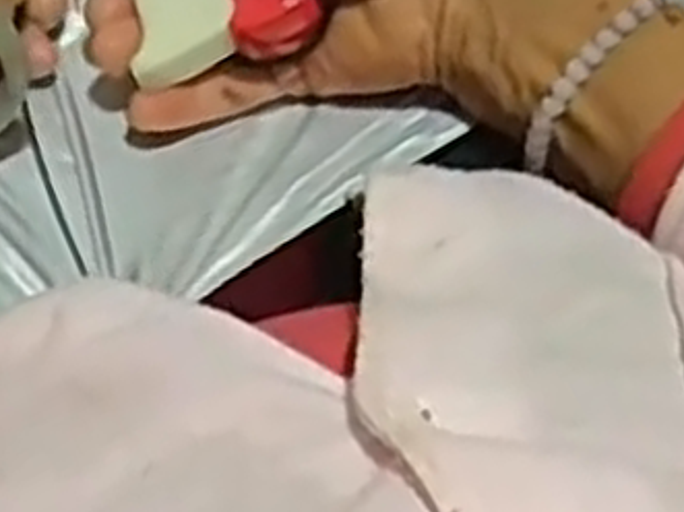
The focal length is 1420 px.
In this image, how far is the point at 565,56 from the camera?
0.397 metres

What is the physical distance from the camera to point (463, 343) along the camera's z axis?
31.0 cm

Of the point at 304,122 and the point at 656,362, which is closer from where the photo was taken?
the point at 656,362

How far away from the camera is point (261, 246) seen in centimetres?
42.1

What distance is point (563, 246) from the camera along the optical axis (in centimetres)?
34.9

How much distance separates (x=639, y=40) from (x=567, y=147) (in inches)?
1.38

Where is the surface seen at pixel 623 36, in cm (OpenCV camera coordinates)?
(7.4, -5.9, 38.9)

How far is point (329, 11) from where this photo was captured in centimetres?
43.0

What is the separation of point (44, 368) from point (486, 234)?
0.370ft

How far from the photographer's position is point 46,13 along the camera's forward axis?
1.506 ft

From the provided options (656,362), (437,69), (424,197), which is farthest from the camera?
(437,69)

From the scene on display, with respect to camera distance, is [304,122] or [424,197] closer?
[424,197]

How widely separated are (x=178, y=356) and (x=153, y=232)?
0.390 ft

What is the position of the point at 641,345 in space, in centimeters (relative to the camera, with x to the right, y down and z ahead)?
(6.3, 1.9, 31.4)

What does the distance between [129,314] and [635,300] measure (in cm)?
11.6

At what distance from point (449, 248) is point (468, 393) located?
62mm

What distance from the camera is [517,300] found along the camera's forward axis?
1.077 ft

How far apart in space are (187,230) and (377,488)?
18.2cm

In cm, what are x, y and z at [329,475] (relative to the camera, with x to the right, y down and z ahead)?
(-0.3, 4.2, 27.3)

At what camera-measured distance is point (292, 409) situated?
291 mm

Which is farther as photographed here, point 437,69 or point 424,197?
point 437,69

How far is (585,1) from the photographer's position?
39.7cm

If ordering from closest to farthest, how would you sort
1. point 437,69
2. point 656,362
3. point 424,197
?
point 656,362
point 424,197
point 437,69
